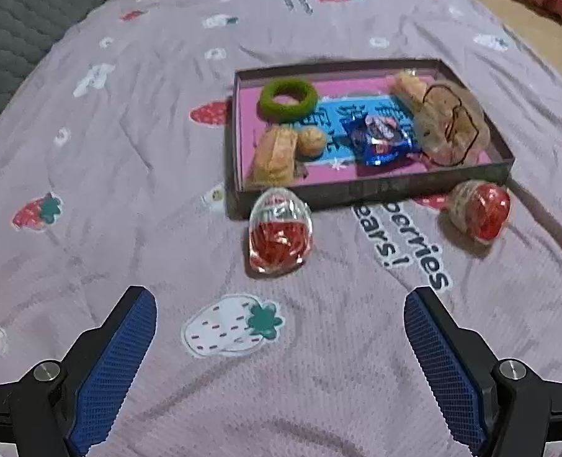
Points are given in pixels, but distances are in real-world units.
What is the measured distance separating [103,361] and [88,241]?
0.308 m

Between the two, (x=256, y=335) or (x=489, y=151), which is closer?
(x=256, y=335)

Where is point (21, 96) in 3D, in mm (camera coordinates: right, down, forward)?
(-468, -223, 542)

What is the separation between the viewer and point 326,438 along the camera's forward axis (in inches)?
9.17

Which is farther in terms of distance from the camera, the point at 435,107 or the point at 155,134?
the point at 155,134

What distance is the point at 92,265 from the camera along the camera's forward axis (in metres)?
0.334

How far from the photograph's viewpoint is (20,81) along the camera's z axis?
0.639 metres

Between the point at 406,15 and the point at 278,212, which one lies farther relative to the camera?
the point at 406,15

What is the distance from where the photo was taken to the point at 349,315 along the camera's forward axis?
0.297 m

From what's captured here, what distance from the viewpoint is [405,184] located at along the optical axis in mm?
368

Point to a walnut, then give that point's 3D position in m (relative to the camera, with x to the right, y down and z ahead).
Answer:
(312, 141), at (0.034, -0.093, 0.403)

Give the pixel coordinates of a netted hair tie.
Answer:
[451,124]

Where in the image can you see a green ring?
[288, 97]

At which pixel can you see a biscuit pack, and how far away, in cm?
[275, 155], 37.1 cm

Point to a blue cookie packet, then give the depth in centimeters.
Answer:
[381,140], 39.2 centimeters

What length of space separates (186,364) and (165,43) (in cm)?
56.6

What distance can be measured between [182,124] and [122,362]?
1.378 feet

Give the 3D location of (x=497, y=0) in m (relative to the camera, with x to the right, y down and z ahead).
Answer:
(0.590, -0.597, 0.774)

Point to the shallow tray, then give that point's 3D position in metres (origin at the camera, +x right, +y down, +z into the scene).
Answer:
(371,192), at (0.090, -0.035, 0.373)

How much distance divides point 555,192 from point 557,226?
0.196 ft

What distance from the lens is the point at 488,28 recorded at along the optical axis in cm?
62.1

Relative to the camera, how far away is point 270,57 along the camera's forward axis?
1.794 ft

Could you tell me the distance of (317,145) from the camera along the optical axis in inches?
15.94
